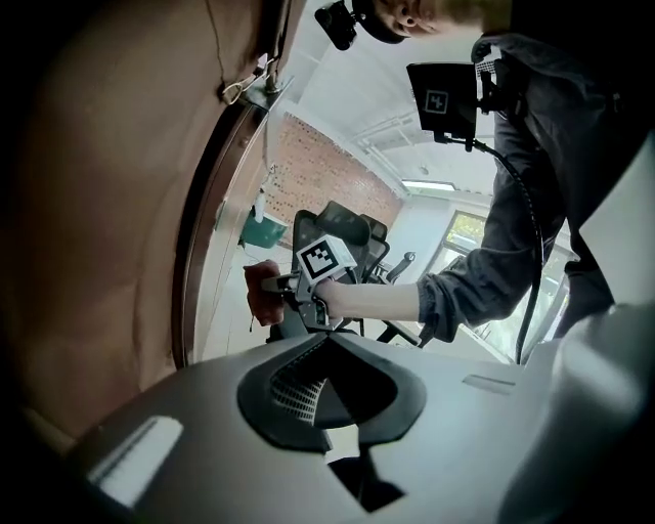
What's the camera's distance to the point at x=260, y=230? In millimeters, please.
The camera is 2538 millimeters from the point at x=260, y=230.
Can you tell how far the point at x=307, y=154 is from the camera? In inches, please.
It's about 106.5 inches away.
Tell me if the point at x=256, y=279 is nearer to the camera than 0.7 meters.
yes
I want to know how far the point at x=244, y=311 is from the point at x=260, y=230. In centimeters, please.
174.3 centimeters or so.
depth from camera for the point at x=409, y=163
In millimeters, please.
Roughly 2752 millimeters.
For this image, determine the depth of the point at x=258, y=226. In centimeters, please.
Roughly 248.4 centimeters.
